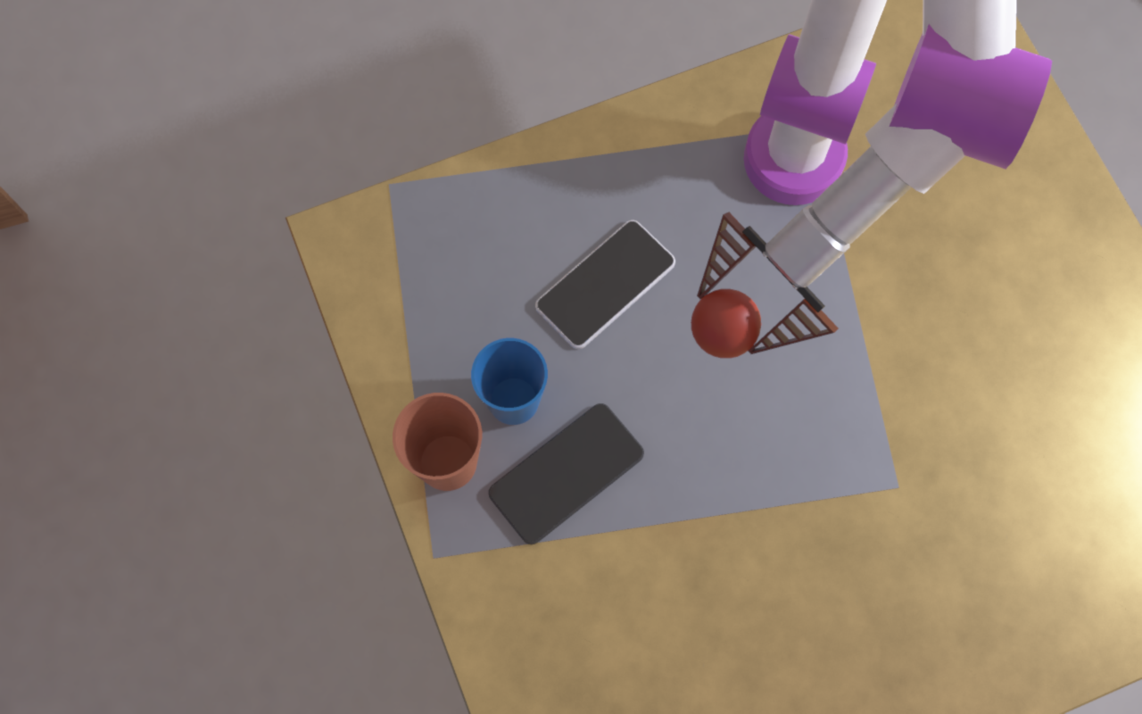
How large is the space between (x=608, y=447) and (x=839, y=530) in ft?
0.802

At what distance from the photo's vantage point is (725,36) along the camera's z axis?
2.343 meters

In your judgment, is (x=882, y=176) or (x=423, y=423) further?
(x=423, y=423)

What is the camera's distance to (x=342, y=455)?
2104 millimetres

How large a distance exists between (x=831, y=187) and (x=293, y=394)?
52.42 inches

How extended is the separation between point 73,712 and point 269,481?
44.8 centimetres

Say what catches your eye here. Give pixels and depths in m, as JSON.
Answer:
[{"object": "phone", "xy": [566, 473], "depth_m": 1.318}]

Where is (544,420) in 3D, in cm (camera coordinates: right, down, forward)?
(-2.7, 6.6, 134.4)

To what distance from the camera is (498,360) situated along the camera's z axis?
1.307 metres

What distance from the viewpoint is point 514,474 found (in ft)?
4.323

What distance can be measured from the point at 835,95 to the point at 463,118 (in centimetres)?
115.0

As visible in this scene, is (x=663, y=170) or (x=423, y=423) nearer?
(x=423, y=423)

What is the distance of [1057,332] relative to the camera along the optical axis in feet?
4.502

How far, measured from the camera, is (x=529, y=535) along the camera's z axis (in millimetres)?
1298

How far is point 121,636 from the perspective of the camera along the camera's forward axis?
2.015 m

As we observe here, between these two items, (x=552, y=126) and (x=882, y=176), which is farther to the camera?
(x=552, y=126)

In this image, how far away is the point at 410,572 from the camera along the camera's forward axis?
204.4cm

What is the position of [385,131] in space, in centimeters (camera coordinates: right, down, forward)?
(-32.4, -39.4, 228.6)
